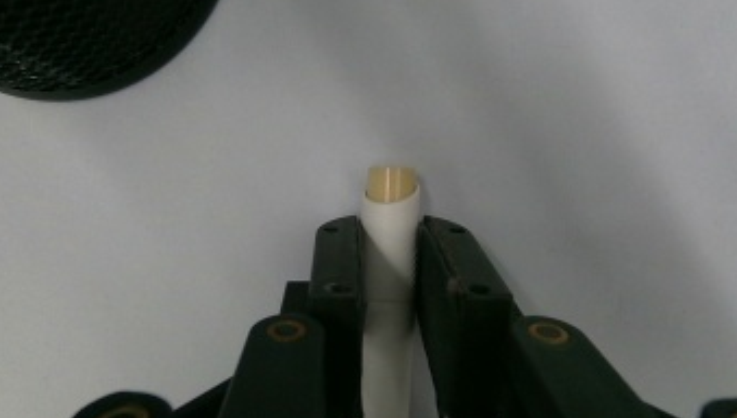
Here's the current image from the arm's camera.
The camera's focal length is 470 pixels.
Input: Check whether the spot at pixel x=472, y=327 lies at a greater depth than the spot at pixel x=177, y=16.
(A) Yes
(B) No
Output: (B) No
Input: What's the depth of the spot at pixel x=601, y=236 in this frame?
(A) 11 cm
(B) 37 cm
(C) 25 cm
(D) 17 cm
Output: (A) 11 cm
Input: I'd like the distance from the camera to the spot at pixel x=288, y=40.
(A) 17 cm
(B) 7 cm
(C) 11 cm
(D) 28 cm
Output: (C) 11 cm
Input: Find the distance between the spot at pixel x=514, y=103 and the spot at pixel x=601, y=236.
(A) 4 cm
(B) 15 cm
(C) 7 cm
Output: (A) 4 cm
Input: Estimate the camera's range to the spot at pixel x=514, y=103.
(A) 6 cm
(B) 11 cm
(C) 8 cm
(D) 16 cm
Output: (B) 11 cm
